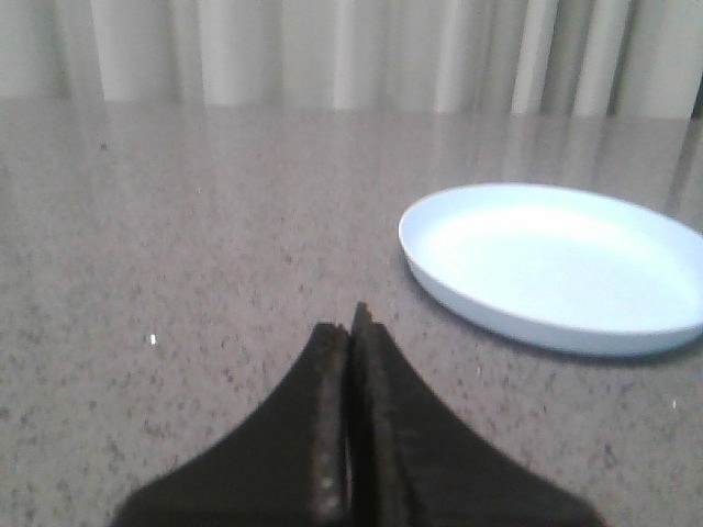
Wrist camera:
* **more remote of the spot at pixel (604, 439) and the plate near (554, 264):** the plate near (554, 264)
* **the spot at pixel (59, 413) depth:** 21 centimetres
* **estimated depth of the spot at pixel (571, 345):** 25 centimetres
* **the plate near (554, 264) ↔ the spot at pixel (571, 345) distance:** 10 centimetres
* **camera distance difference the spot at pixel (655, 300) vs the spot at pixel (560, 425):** 9 centimetres
